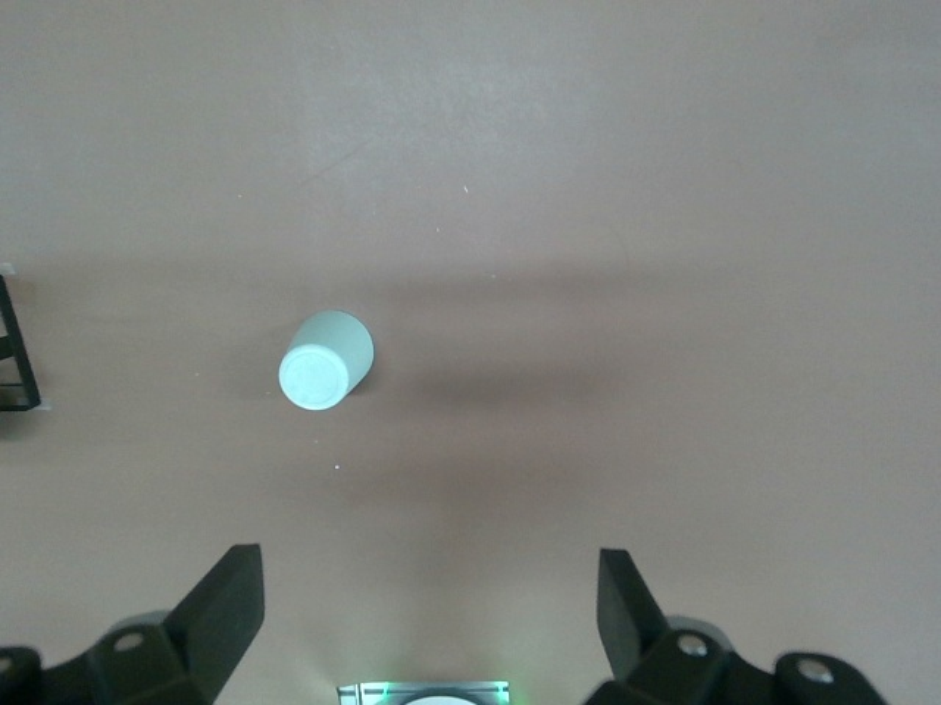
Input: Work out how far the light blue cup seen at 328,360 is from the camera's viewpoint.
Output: 44.6cm
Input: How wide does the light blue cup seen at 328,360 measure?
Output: 6.3cm
